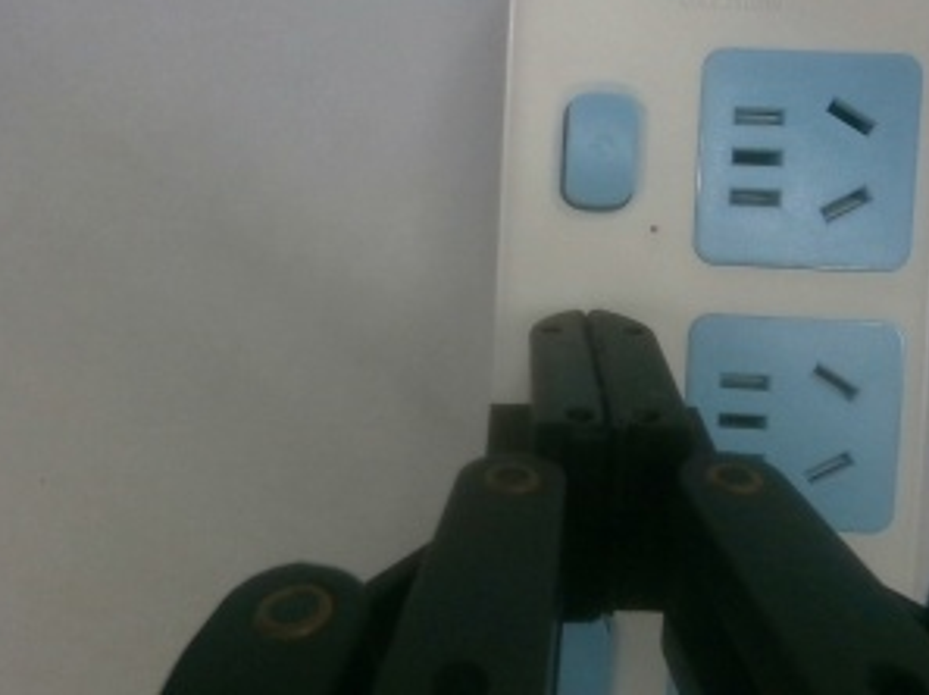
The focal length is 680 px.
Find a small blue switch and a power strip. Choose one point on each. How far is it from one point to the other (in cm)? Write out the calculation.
Small blue switch: at (602, 126), depth ≈ 10.8 cm
Power strip: at (730, 67), depth ≈ 10.7 cm
Difference in the image plane ≈ 2.2 cm
Depth difference = 10.8 − 10.7 = 0.1 cm
Total distance = √(difference in the image plane² + depth difference²) = √(2.2² + 0.1²) = 2.2 cm
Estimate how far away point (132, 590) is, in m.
0.15
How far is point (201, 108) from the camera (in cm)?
14.2
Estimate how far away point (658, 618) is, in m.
0.09
